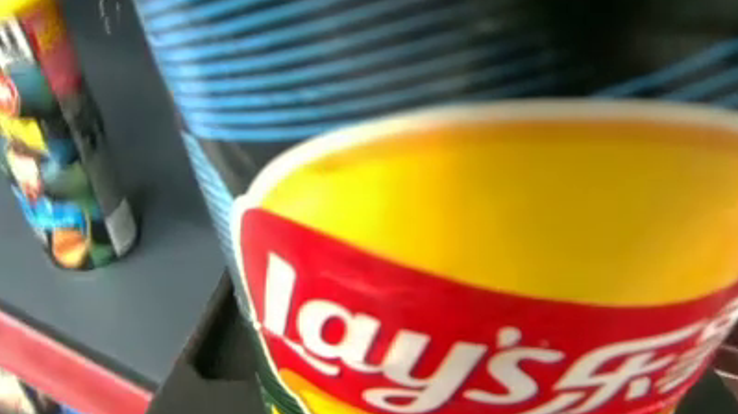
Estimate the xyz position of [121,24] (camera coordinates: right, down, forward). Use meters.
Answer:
(-0.255, -0.187, 0.628)

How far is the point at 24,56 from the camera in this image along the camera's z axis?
0.317m

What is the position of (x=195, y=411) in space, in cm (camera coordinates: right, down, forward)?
(-2.3, 2.7, 8.2)

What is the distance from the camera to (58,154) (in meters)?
0.362

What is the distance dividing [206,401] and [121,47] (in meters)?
0.654

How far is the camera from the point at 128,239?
1.486ft

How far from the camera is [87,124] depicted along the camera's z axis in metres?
0.369

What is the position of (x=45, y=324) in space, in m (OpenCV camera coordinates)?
(-0.222, 0.080, 0.416)

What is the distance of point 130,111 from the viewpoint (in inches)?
23.06

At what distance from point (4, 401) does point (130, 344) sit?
524 mm

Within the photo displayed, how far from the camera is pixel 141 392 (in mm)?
394

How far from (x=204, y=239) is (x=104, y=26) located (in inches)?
12.10

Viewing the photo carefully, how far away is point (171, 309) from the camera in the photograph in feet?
1.422

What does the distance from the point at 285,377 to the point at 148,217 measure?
460mm

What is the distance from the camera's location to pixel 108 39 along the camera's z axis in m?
0.653

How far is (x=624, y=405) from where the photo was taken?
0.062 metres
